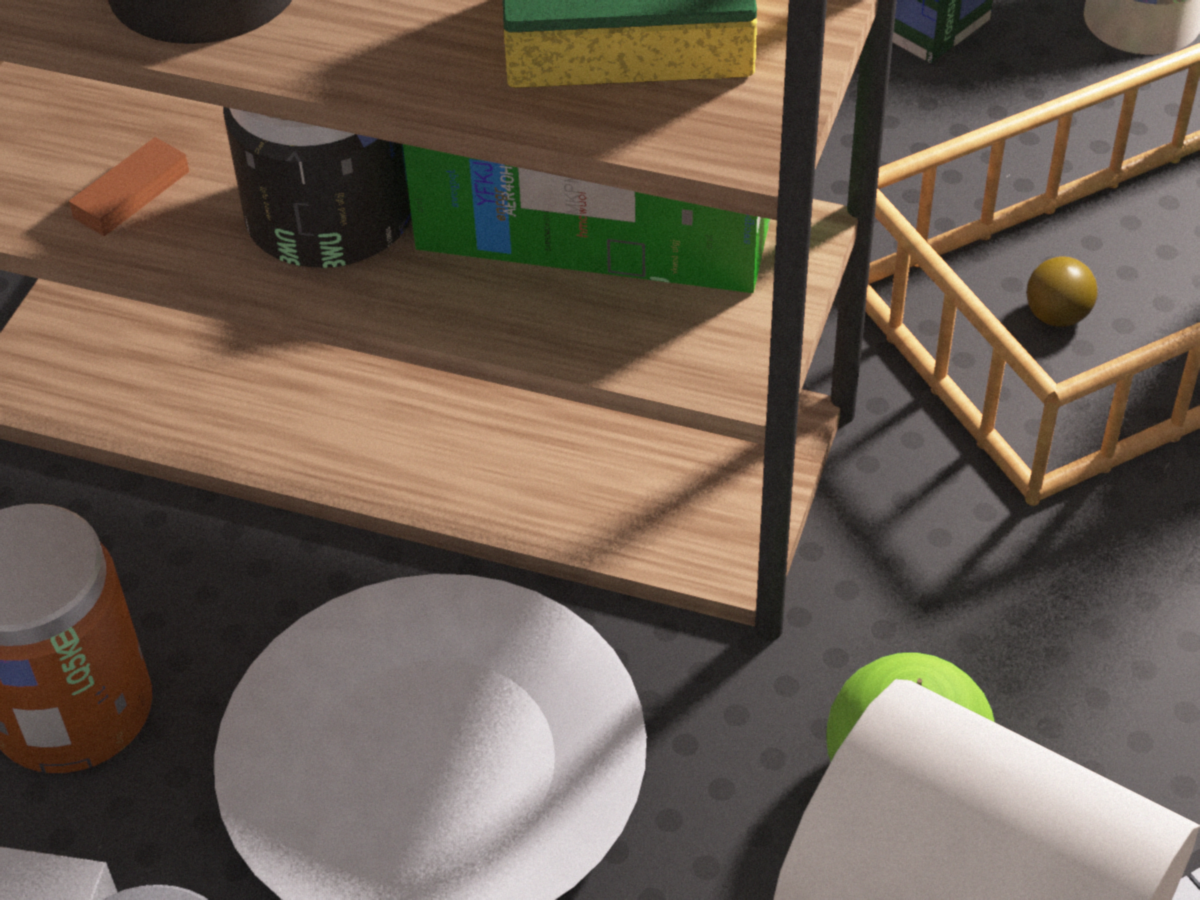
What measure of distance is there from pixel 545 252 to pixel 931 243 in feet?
1.02

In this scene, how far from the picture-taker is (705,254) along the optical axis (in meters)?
1.04

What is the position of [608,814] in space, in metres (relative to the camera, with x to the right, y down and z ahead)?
(0.004, 0.172, 1.023)

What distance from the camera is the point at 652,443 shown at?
1176 mm

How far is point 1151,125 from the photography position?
135.7cm

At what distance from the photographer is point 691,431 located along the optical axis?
118.1 cm

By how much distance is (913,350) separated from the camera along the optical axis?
121.8cm

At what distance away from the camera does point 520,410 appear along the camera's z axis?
119.4 cm

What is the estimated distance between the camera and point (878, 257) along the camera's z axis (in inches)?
50.61

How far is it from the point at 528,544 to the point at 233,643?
0.16m

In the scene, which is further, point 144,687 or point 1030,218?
point 1030,218

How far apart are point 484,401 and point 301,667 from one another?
0.20 meters

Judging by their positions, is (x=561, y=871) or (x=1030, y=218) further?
(x=1030, y=218)

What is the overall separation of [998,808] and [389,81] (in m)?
0.55

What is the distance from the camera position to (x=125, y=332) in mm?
1240

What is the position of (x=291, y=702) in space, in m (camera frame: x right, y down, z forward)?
(-0.153, 0.125, 1.074)

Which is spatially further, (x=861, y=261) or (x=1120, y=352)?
(x=1120, y=352)
